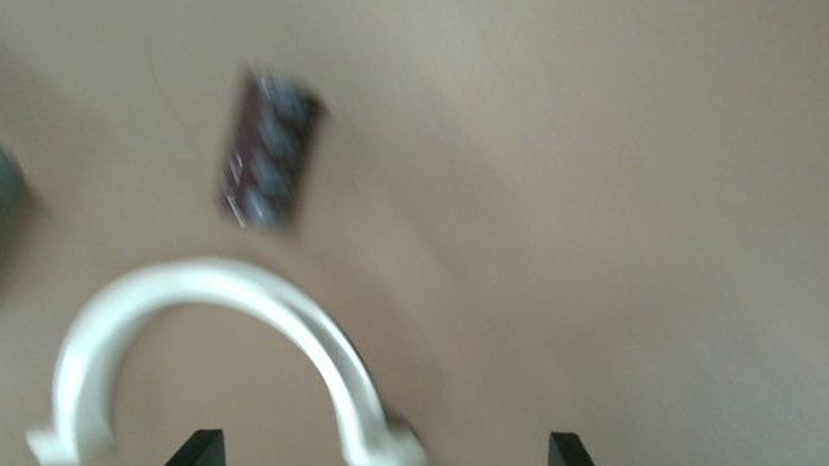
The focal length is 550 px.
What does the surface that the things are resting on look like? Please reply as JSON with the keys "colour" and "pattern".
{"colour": "beige", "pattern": "plain"}

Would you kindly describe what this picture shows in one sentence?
A blurry view of a plain beige surface with a white curved piece, a small dark reddish-brown block with greyish markings, part of a dark greenish object at the left edge, and two black gripper tips at the bottom.

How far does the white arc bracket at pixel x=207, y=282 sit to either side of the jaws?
0.090 metres to the left

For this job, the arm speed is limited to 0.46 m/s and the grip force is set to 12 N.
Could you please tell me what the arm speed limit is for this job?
0.46 m/s

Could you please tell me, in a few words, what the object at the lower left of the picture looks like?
A white, arc-shaped piece

